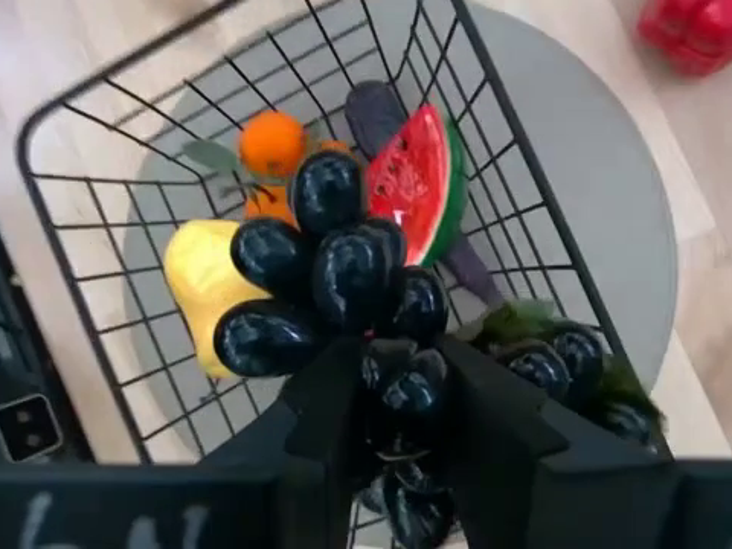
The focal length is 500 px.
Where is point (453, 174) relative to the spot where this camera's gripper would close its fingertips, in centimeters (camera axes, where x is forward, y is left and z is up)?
(14.7, -3.7, 7.0)

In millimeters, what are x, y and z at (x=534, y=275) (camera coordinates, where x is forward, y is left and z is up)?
(324, -110, 0)

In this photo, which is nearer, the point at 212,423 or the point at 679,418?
the point at 679,418

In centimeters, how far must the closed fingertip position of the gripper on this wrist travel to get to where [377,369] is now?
2.1

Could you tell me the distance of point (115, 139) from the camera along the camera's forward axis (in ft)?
1.204

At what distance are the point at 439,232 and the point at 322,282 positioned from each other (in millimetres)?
158

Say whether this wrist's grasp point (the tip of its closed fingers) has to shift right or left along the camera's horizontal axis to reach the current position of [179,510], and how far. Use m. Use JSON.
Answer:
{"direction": "left", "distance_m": 0.021}

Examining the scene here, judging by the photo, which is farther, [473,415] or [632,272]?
[632,272]

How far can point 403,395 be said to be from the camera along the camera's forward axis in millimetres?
86

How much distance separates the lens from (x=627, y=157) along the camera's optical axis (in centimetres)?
31.4

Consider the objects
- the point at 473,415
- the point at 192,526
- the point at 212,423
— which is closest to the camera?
the point at 192,526

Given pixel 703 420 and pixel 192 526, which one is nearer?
pixel 192 526

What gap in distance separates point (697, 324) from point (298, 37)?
0.322 metres

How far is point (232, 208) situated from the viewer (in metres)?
0.355

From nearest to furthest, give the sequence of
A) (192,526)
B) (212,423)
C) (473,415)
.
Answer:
(192,526), (473,415), (212,423)

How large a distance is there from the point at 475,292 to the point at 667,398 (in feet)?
0.456

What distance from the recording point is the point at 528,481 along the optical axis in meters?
0.067

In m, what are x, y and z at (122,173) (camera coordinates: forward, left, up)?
(0.368, 0.183, 0.077)

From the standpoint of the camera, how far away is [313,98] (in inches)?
13.07

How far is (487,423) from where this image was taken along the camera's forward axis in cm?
7.9

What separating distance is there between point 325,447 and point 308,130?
0.307 meters

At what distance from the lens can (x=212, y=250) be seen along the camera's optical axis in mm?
259

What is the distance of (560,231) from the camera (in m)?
0.206

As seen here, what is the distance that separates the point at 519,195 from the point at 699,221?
11.0cm

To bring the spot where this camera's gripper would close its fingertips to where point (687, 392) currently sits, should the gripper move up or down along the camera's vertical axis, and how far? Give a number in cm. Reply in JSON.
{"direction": "down", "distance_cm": 5.7}

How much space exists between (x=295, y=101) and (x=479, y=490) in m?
0.309

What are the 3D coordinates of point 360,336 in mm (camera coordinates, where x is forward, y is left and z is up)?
(105, 1, -13)
